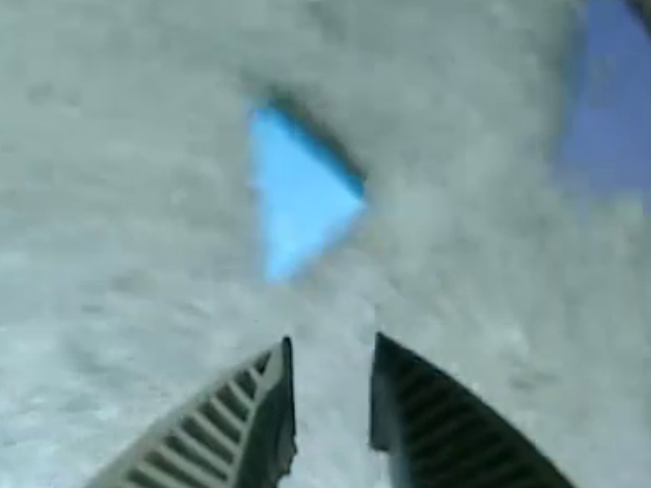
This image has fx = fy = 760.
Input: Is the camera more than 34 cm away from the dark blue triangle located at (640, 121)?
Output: nope
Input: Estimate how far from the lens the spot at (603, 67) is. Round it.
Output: 16 cm
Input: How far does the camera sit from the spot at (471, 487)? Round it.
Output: 9 cm
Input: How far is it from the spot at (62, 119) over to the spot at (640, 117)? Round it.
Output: 12 cm
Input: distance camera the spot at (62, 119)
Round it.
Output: 16 cm
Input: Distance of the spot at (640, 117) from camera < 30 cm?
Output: yep
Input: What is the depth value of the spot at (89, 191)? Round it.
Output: 17 cm
